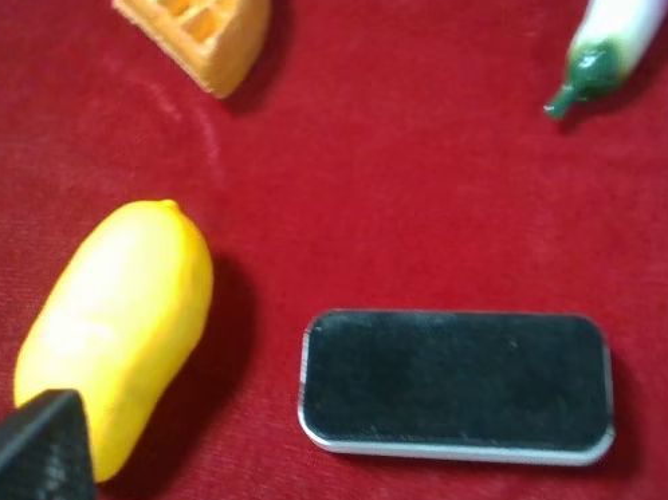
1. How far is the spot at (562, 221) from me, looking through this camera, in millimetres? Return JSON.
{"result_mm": 378}
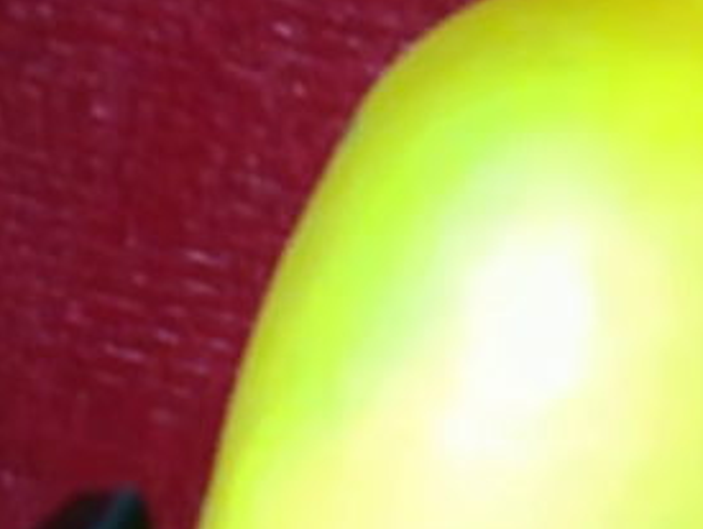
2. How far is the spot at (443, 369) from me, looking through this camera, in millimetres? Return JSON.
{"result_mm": 86}
